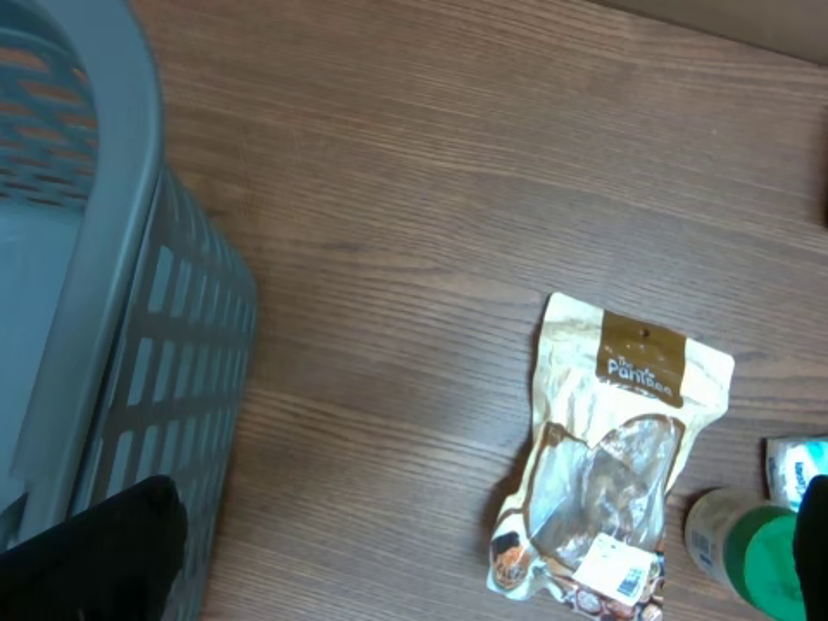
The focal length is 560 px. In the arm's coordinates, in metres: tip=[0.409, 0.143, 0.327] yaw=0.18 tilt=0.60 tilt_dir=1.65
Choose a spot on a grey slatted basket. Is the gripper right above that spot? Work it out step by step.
Grey slatted basket: pixel (81, 287)
Where the gripper would land: (429, 417)
Gap right in the picture ≈ -0.100 m
Gap up in the picture ≈ 0.048 m
Picture right, in the arm's axes = (cos(yaw), sin(yaw)) = (cos(0.18), sin(0.18)) = (0.984, 0.179)
Picture up, in the arm's axes = (-sin(yaw), cos(yaw)) = (-0.179, 0.984)
Move = gap right * picture right + gap up * picture up = -0.100 * (0.984, 0.179) + 0.048 * (-0.179, 0.984) = (-0.107, 0.029) m
Goal = tip + move = (0.409, 0.143) + (-0.107, 0.029) = (0.302, 0.172) m
Distance to move = sqrt((-0.107)^2 + 0.029^2) = 0.111 m
Lined up (within 0.02 m)? 0.111 >= 0.02, so no
